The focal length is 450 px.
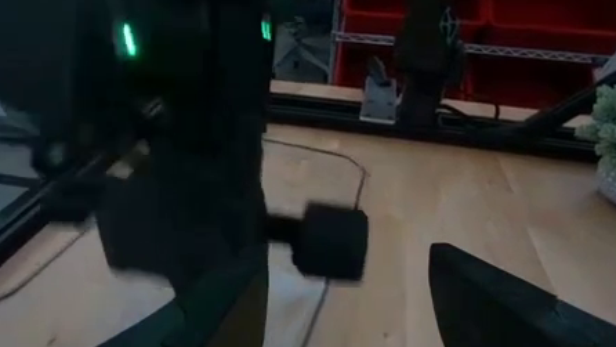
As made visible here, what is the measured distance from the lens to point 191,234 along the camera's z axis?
19.2cm

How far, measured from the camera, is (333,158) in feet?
1.89

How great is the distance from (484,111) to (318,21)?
2.41 metres

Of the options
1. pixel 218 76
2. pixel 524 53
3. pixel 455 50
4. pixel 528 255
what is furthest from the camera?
pixel 524 53

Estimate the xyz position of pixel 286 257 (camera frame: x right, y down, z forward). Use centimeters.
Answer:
(-2.0, 7.7, 40.7)

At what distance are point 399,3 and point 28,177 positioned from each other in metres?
1.72

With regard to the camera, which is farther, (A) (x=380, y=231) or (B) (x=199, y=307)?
(A) (x=380, y=231)

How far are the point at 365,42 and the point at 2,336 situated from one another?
5.777 feet

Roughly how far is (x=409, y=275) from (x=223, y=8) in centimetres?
29.1

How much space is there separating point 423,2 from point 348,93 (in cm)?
26.0

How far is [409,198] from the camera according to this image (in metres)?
0.50

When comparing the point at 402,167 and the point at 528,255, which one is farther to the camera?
the point at 402,167

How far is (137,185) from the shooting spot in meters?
0.20

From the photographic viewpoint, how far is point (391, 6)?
189.0 cm

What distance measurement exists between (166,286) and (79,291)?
0.225ft

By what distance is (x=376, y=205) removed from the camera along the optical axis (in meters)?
0.49

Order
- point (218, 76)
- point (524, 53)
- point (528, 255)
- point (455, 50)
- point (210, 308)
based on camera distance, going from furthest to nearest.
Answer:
point (524, 53), point (455, 50), point (528, 255), point (218, 76), point (210, 308)

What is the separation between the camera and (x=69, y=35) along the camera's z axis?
15.2cm

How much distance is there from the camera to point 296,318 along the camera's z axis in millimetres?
346

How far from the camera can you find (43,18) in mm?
155

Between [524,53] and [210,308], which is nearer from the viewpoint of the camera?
[210,308]

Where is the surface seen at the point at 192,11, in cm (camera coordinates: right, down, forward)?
(-4.5, -6.3, 17.7)

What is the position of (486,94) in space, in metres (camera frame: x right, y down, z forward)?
(0.762, -0.335, 1.911)
